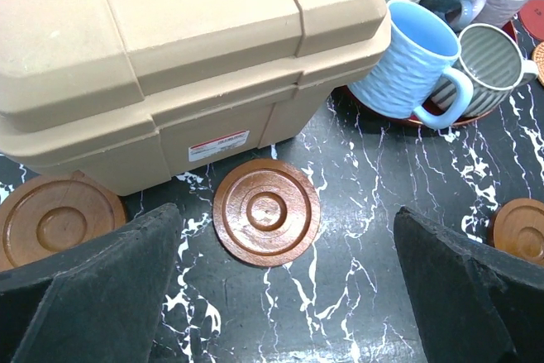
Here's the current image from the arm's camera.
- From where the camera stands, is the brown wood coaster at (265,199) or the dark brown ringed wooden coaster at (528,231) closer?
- Looks like the brown wood coaster.
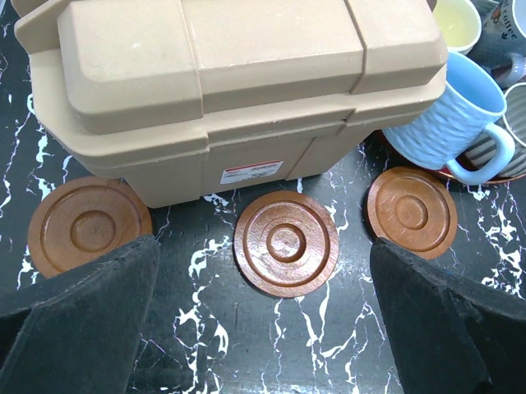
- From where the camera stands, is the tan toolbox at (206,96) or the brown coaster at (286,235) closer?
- Looks like the tan toolbox.
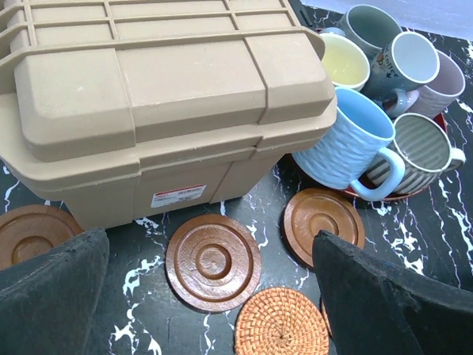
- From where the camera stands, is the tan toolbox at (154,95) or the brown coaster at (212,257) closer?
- Looks like the tan toolbox.
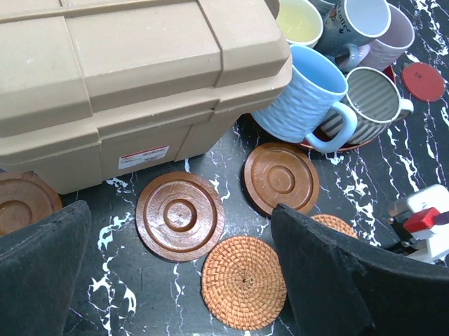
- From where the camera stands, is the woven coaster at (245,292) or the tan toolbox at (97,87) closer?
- Looks like the tan toolbox.
